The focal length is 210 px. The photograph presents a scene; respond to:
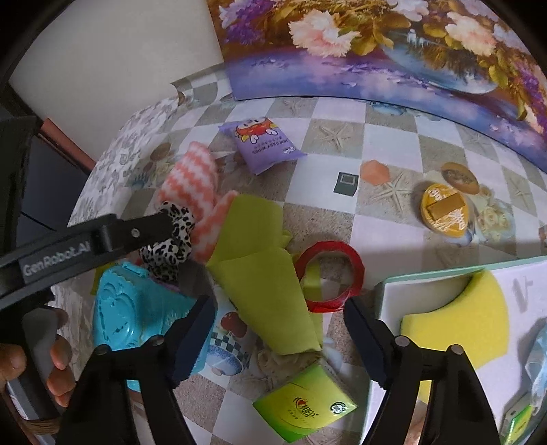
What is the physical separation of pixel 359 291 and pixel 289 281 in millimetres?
52

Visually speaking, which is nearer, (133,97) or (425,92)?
(425,92)

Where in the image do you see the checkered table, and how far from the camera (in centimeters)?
(386, 233), 16.0 centimeters

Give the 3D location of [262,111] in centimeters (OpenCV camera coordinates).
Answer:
(-2.1, -18.4, 25.7)

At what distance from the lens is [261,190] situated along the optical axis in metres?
0.208

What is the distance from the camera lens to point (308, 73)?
0.213 metres

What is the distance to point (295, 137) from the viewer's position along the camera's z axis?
221mm

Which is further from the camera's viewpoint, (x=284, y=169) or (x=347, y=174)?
(x=284, y=169)

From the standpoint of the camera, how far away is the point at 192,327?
81 millimetres

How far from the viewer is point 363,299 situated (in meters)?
0.148

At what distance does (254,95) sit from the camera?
268 millimetres

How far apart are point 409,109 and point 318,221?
0.690 feet

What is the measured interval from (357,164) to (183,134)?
0.280m

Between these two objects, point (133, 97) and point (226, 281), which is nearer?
point (226, 281)

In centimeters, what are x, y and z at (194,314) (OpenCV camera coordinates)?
(-3.8, 3.4, 8.8)

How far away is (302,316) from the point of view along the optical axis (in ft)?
0.470

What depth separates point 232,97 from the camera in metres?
0.300

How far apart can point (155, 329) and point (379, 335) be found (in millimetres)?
117
